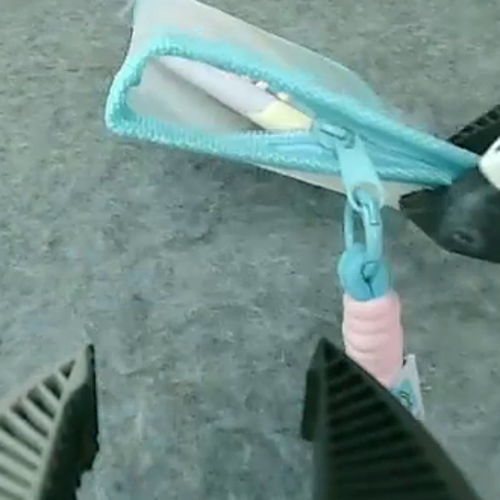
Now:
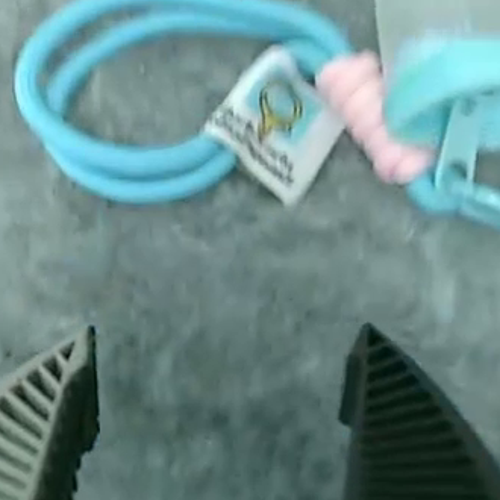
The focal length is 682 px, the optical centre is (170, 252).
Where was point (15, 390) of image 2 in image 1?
on the gripper
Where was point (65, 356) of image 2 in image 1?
on the gripper
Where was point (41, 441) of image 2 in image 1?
on the gripper
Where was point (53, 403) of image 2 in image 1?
on the gripper
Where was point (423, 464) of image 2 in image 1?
on the gripper
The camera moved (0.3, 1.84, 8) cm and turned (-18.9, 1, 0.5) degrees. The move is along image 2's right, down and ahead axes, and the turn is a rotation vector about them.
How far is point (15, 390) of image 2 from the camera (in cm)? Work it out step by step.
In image 1: it moves with the camera, so can't triangulate
Estimated depth ≈ 11.3 cm
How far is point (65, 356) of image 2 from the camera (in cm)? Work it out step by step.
In image 1: it moves with the camera, so can't triangulate
Estimated depth ≈ 12.6 cm
